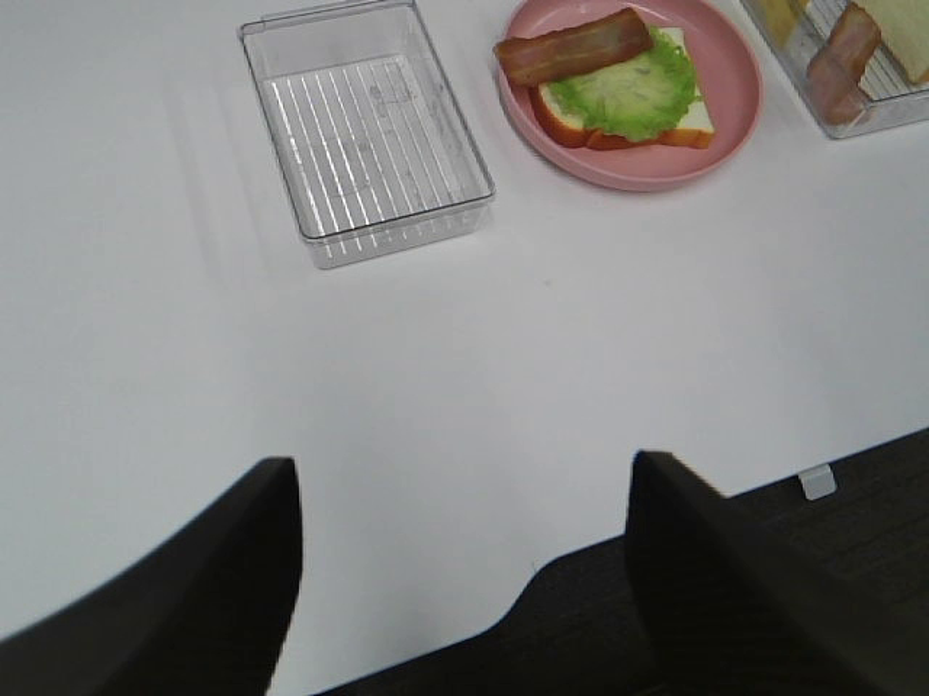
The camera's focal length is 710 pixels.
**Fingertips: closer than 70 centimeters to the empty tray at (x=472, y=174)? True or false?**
true

